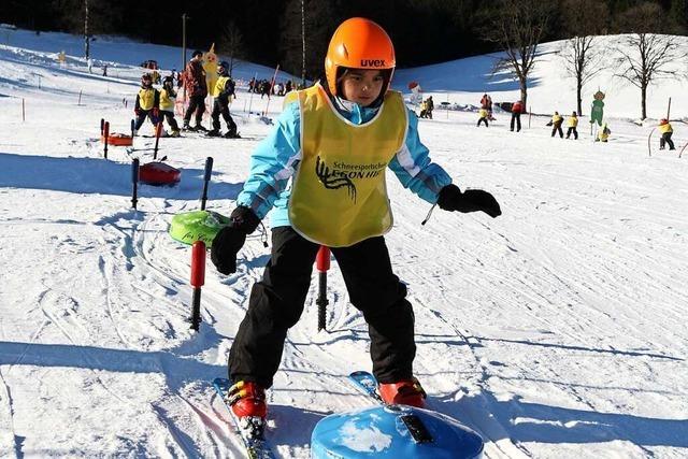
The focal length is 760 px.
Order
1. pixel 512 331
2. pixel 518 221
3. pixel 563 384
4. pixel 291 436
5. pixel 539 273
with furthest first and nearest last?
pixel 518 221 → pixel 539 273 → pixel 512 331 → pixel 563 384 → pixel 291 436

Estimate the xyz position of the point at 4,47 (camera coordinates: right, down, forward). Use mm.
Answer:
(-19229, -10300, 43344)

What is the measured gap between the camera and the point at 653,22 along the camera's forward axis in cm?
5622

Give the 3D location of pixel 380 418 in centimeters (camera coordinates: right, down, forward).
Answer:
(12, 64, 260)

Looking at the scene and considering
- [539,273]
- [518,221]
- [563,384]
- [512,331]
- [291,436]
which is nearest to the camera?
[291,436]

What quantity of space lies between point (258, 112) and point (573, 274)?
74.8 ft

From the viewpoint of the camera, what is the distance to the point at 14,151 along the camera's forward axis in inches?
524

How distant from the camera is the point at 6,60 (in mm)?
38625

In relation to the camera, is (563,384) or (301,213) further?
(563,384)

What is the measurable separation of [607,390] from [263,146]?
7.71 feet

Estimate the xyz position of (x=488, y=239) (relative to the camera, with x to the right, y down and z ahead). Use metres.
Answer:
(1.65, 0.11, 8.73)

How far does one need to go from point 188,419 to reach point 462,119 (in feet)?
123

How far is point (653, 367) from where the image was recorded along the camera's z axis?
4.70 meters

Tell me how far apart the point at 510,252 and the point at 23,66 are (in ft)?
116

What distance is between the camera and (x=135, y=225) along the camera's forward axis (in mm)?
8117

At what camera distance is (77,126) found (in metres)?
20.0

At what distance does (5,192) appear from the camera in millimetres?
9352

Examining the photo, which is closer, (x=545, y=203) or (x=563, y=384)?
(x=563, y=384)

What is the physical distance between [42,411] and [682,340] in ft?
14.0

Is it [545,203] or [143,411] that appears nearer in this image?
[143,411]

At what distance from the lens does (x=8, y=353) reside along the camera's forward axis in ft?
13.7

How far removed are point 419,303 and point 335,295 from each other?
647mm

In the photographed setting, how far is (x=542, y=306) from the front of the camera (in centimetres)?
606
